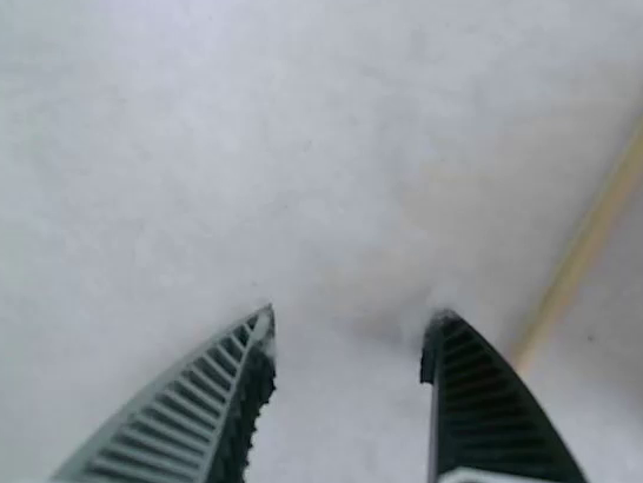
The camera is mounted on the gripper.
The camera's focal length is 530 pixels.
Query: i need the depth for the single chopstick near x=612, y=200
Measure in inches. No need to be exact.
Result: 5
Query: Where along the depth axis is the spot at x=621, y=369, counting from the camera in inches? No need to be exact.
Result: 5
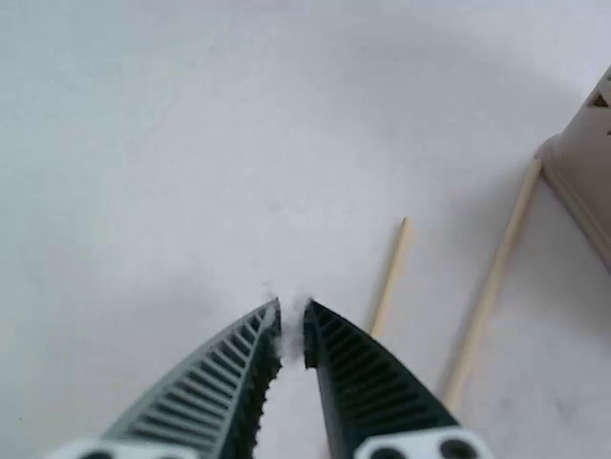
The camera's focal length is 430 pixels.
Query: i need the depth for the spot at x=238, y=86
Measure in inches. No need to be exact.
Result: 10
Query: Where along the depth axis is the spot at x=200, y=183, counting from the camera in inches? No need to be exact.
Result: 9
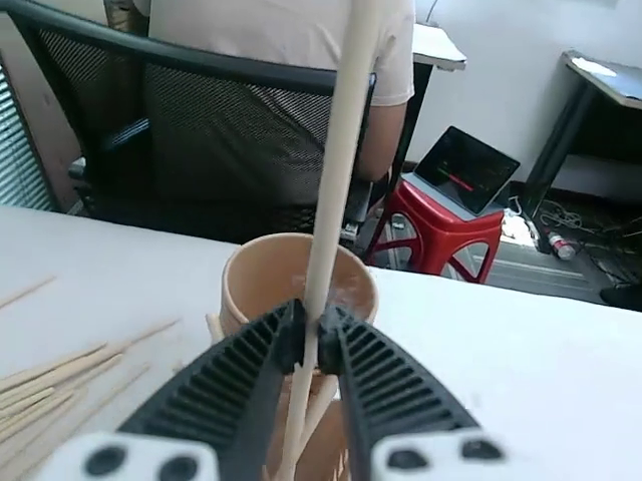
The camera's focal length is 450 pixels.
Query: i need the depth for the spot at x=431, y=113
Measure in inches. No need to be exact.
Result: 76
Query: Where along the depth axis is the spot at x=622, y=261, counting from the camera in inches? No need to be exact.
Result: 76
